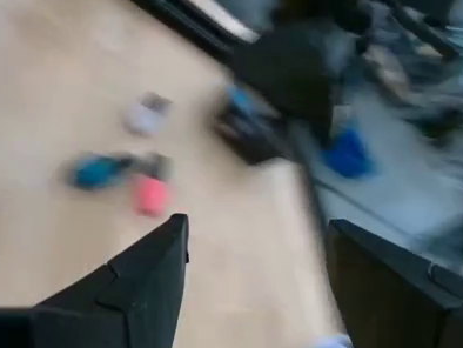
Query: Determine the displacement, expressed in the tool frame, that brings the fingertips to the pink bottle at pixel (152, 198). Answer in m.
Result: Left: 0.064 meters, down: 0.077 meters and forward: 0.188 meters
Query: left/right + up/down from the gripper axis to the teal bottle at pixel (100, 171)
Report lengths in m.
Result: Left: 0.098 meters and down: 0.047 meters
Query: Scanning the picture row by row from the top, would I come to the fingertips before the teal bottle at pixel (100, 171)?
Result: No
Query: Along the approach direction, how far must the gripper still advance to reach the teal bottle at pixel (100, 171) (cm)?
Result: 17.1 centimeters
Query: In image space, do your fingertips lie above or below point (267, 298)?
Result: Above
